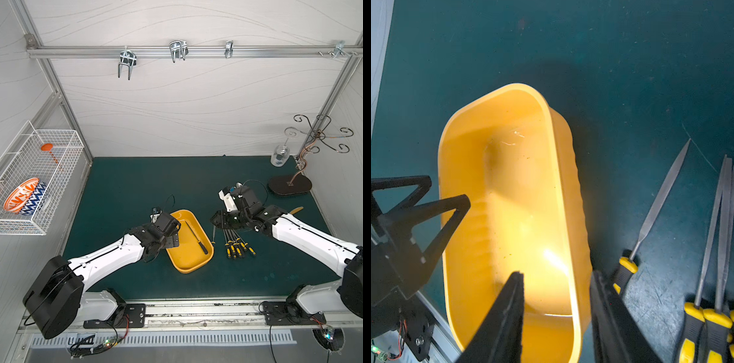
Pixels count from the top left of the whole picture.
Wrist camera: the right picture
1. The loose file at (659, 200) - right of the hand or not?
yes
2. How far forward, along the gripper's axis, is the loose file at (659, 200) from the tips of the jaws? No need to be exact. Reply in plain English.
The gripper's remaining advance to be level with the loose file at (659, 200) is 10 centimetres.
